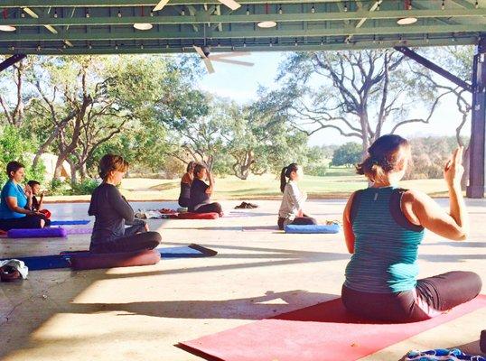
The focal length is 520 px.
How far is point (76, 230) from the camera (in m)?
6.979
